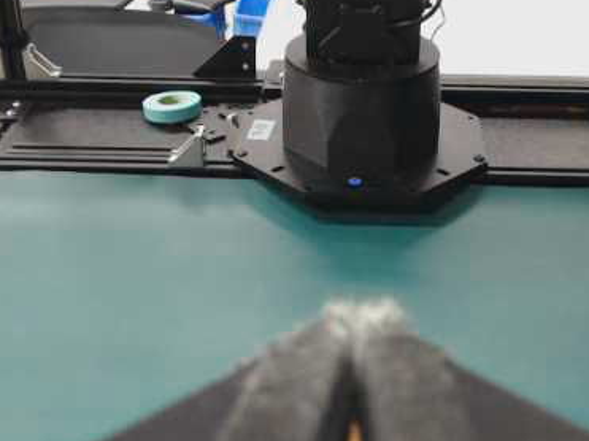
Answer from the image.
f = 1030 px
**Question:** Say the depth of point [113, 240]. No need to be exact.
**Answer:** 74 centimeters.

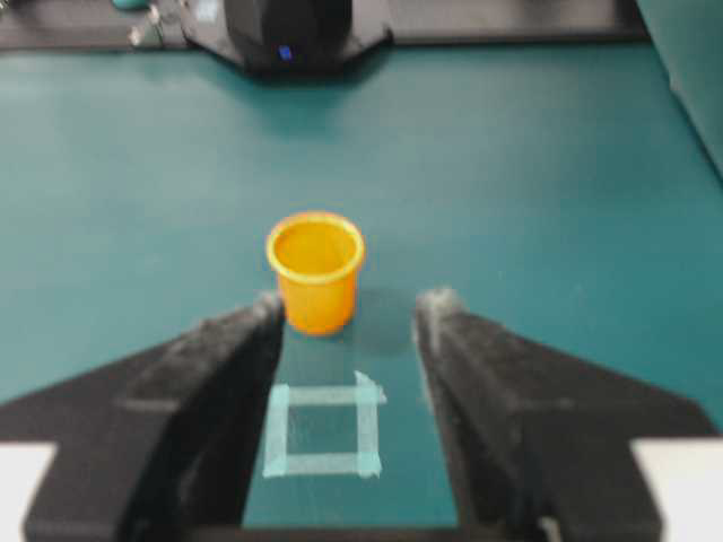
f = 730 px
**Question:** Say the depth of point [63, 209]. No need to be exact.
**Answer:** 55 centimeters.

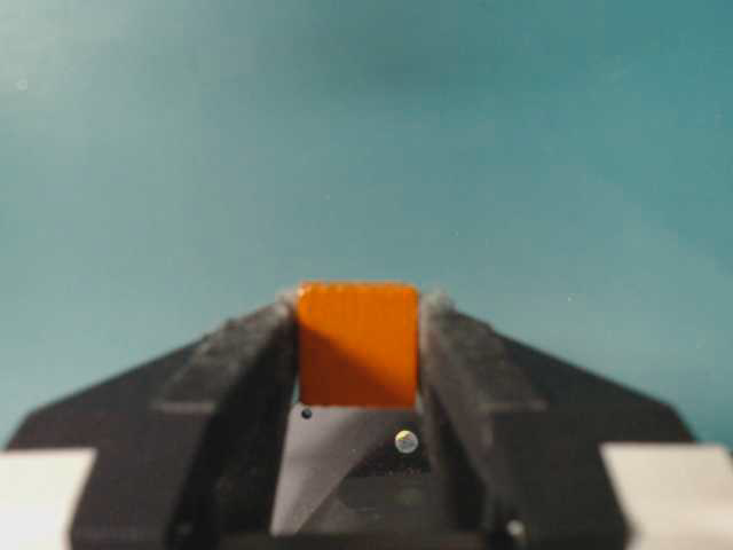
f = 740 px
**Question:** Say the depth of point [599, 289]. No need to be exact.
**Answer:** 36 centimeters.

